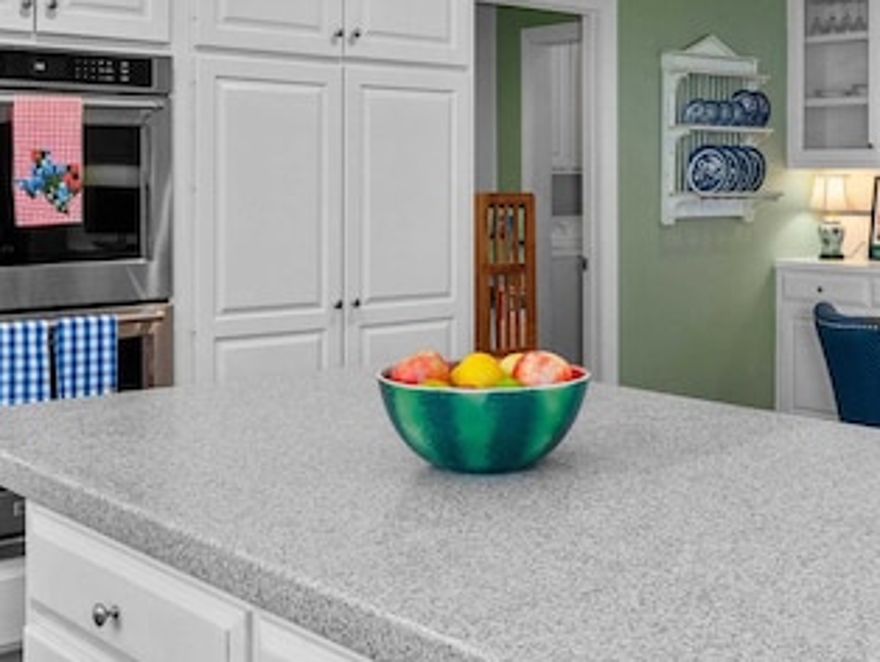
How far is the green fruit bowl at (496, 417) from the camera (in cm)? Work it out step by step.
Edges: (376, 385), (590, 381)
True span ≈ 29.5 cm
Apparent span = √((590 − 376)² + (385 − 381)²) = 214 px
Focal length ≈ 1320 px
Distance from the camera = focal length × true span / apparent span = 1320 × 29.5 / 214 = 182.0 cm
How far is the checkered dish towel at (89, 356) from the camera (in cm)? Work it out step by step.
Edges: (85, 315), (85, 398)
True span ≈ 22.2 cm
Apparent span = 398 − 315 = 83 px
Distance from the camera = focal length × true span / apparent span = 1320 × 22.2 / 83 = 353.1 cm
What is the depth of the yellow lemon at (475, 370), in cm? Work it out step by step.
Edges: (450, 372), (506, 372)
True span ≈ 7.8 cm
Apparent span = 506 − 450 = 56 px
Distance from the camera = focal length × true span / apparent span = 1320 × 7.8 / 56 = 183.9 cm
